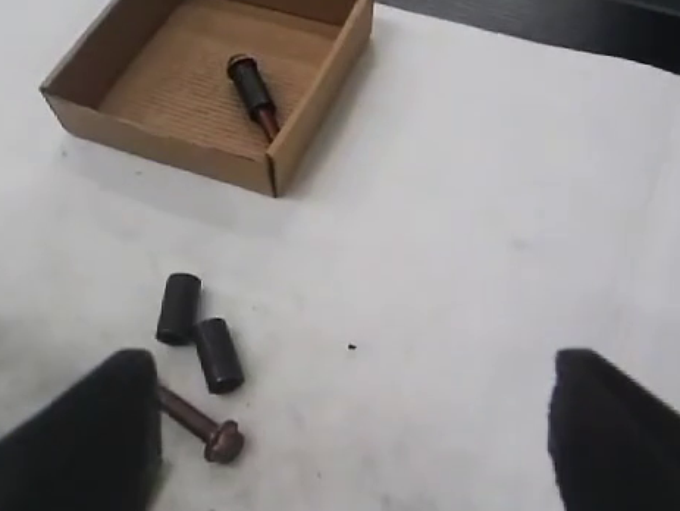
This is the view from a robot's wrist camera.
the spot at [592, 472]/the box located at [157, 132] closer to camera = The spot at [592, 472]
the spot at [13, 273]/the spot at [58, 497] closer to camera = The spot at [58, 497]
the spot at [370, 428]/the spot at [49, 243] closer to camera = The spot at [370, 428]
the spot at [633, 438]/the spot at [328, 228] closer to camera = The spot at [633, 438]
straight-line distance the spot at [370, 428] to the box located at [157, 132] = 20.2 centimeters
real distance the spot at [328, 228] to the spot at [58, 497] = 32.8 centimeters
